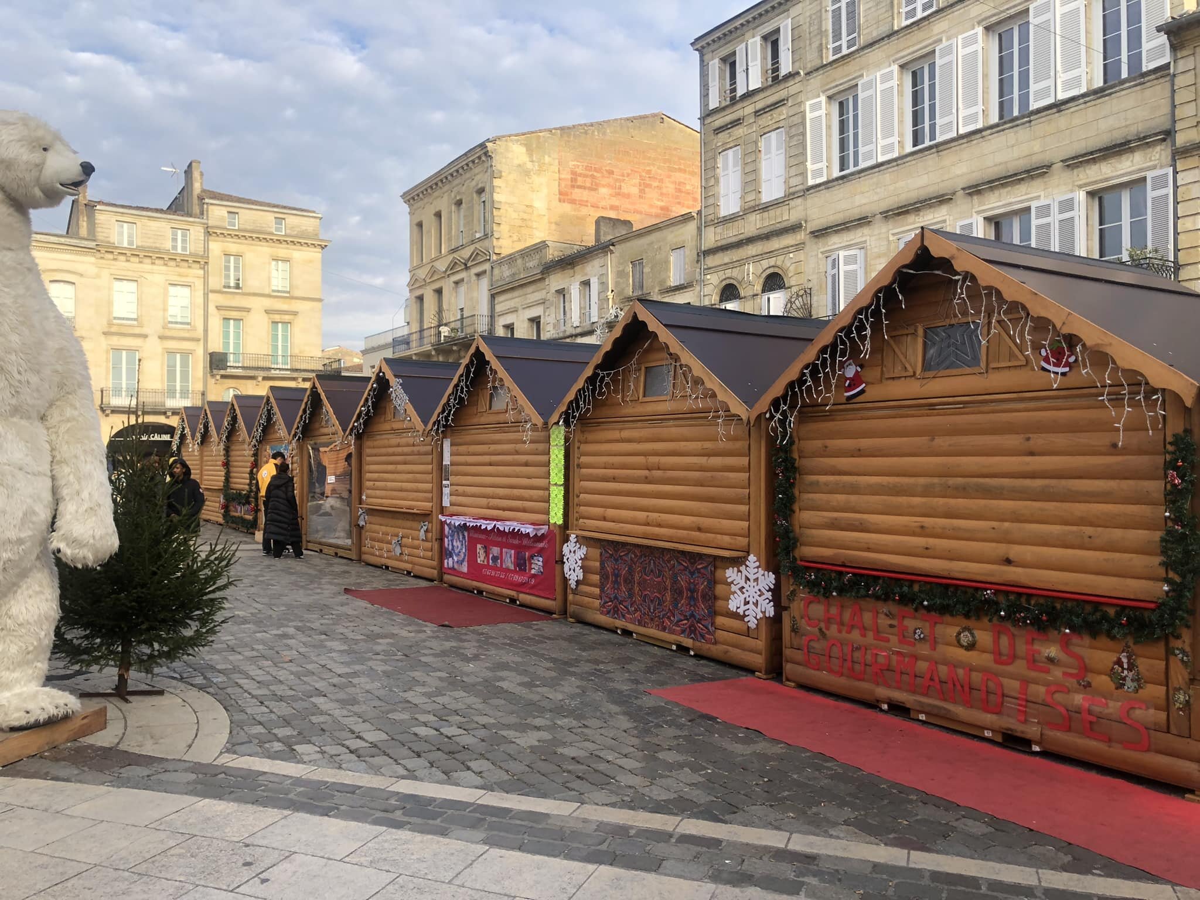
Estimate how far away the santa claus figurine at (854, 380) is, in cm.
721.9
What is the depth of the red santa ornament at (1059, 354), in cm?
575.8
